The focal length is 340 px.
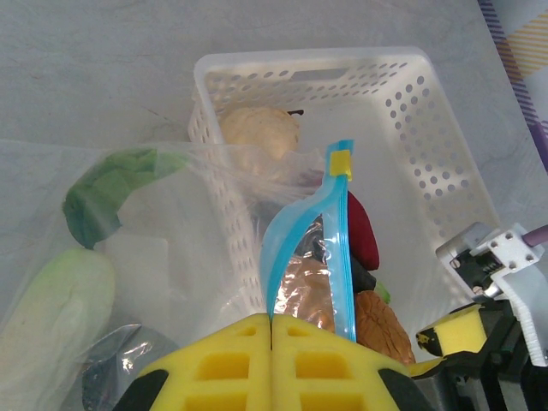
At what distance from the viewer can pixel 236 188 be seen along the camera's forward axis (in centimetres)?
23.0

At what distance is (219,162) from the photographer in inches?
9.01

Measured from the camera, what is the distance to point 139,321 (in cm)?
24.8

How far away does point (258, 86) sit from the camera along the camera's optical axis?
0.920 feet

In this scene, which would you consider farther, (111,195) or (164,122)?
(164,122)

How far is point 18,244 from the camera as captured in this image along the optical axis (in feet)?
0.761

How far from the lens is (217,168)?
0.759ft

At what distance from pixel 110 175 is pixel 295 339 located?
0.624ft

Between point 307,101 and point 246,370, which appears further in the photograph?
point 307,101

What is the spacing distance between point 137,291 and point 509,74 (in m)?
0.688

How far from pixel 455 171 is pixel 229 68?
25.7 cm

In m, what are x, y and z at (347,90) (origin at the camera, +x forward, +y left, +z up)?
(0.361, -0.084, 0.125)

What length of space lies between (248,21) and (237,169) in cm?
21.7

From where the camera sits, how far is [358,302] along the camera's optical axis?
0.289m

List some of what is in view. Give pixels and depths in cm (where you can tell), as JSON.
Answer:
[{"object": "white radish", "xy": [51, 300], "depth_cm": 19.7}, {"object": "white basket", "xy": [342, 77], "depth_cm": 32.8}, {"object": "zip-top bag", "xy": [163, 265], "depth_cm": 26.7}, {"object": "zipper", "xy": [338, 248]}]

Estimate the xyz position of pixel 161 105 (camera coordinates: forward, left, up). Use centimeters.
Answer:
(30.1, 9.7, 9.1)

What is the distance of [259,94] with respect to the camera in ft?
0.962

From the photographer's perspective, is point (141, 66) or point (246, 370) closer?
point (246, 370)
